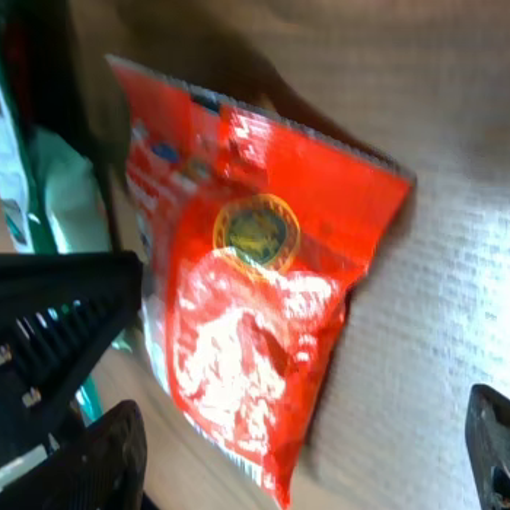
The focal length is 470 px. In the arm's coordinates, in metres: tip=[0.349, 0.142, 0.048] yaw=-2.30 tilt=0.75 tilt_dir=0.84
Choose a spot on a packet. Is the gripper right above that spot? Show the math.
Packet: pixel (267, 206)
Where the gripper would land: (440, 317)
Gap right in the picture ≈ -0.057 m
Gap up in the picture ≈ 0.024 m
Picture right, in the arm's axes = (cos(yaw), sin(yaw)) = (cos(-2.30), sin(-2.30)) = (-0.666, -0.746)
Picture up, in the arm's axes = (-sin(yaw), cos(yaw)) = (0.746, -0.666)
Move = gap right * picture right + gap up * picture up = -0.057 * (-0.666, -0.746) + 0.024 * (0.746, -0.666) = (0.056, 0.027) m
Goal = tip + move = (0.349, 0.142) + (0.056, 0.027) = (0.405, 0.169) m
Distance to move = sqrt(0.056^2 + 0.027^2) = 0.062 m
Lined up (within 0.02 m)? 0.062 >= 0.02, so no
